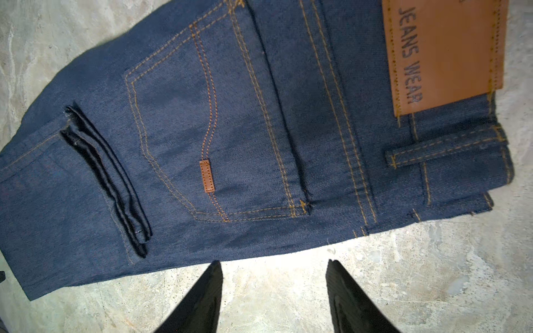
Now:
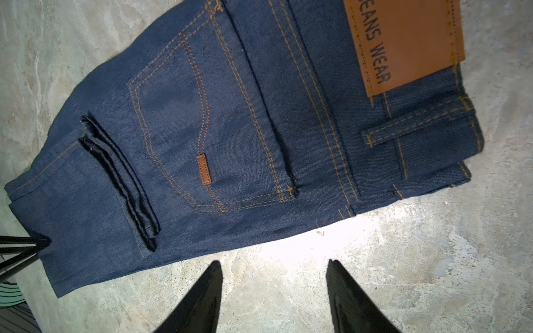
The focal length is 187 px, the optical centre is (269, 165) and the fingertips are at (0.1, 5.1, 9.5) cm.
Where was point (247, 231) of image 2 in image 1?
[253, 244]
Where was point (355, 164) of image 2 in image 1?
[377, 185]
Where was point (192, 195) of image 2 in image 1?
[191, 202]
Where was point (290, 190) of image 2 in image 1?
[303, 205]
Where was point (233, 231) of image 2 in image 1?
[236, 243]
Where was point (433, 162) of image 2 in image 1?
[459, 190]
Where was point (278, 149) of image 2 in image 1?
[293, 162]
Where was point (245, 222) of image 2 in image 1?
[250, 235]
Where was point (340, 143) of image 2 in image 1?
[361, 162]
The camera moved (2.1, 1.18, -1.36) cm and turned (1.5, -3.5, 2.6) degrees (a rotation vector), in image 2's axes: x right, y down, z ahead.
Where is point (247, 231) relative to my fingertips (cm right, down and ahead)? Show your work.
Match in image 1: (253, 244)
Lens distortion: small
Without the rotation = (253, 244) rotated by (-1.5, 3.5, -2.6) degrees = (268, 250)
Disparity in x = 268 - 247 = 21 px
Pixels from centre = 268 - 269 = -1 px
Depth = (focal length * move right - pixels from centre * move ahead) / disparity = (187 * 2.1 - (-1) * (-1.36)) / 21 = (392.7 - 1.36) / 21 = 391.34 / 21 = 18.6 cm
Right of the camera: about -2.2 cm
Down from the camera: about 6.1 cm
Offset = (right, down, depth) - fingertips = (-2.2, 6.1, 18.6) - (0.1, 5.1, 9.5) = (-2.3, 1.0, 9.1) cm
Between the fingers? no
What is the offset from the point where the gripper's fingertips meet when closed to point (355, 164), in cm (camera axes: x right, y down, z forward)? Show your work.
Match in image 1: (377, 185)
Lens distortion: small
Without the rotation = (377, 185) rotated by (-1.5, 3.5, -2.6) degrees = (394, 185)
Disparity in x = 394 - 355 = 39 px
Pixels from centre = 394 - 269 = 125 px
Depth = (focal length * move right - pixels from centre * move ahead) / disparity = (187 * 2.1 - 125 * (-1.36)) / 39 = (392.7 - (-170)) / 39 = 562.7 / 39 = 14.4 cm
Right of the camera = (x - centre x) * depth / focal length = (355 - 269) * 14.4 / 187 = 6.6 cm
Down from the camera = (y - centre y) * depth / focal length = (164 - 165) * 14.4 / 187 = -0.1 cm
Offset = (right, down, depth) - fingertips = (6.6, -0.1, 14.4) - (0.1, 5.1, 9.5) = (6.5, -5.2, 4.9) cm
Between the fingers? no
